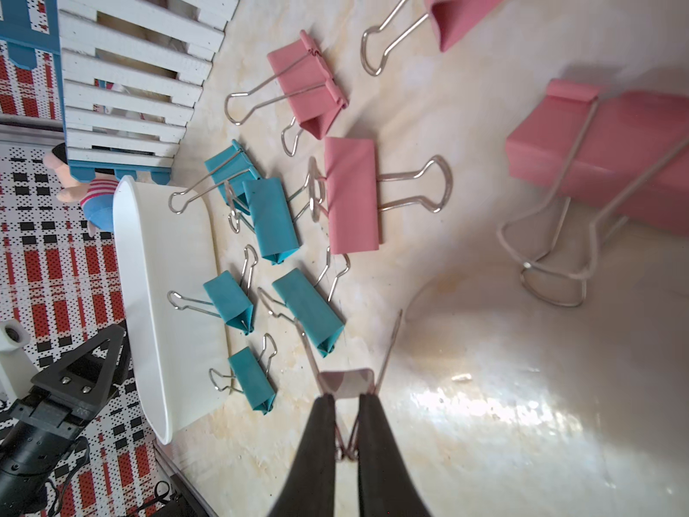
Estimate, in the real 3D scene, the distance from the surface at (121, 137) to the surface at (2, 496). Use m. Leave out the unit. 0.365
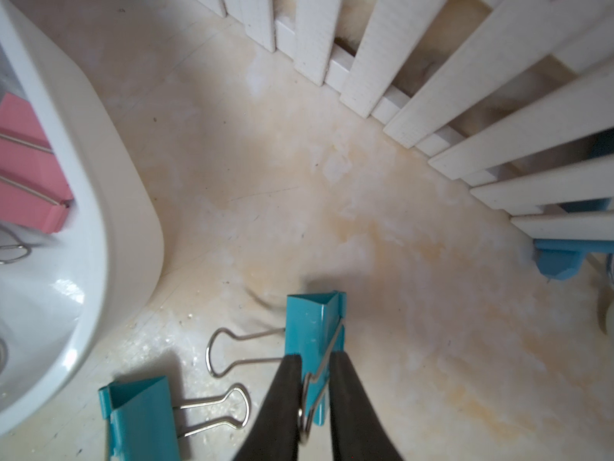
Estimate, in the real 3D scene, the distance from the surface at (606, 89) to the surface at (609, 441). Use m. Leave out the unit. 0.212
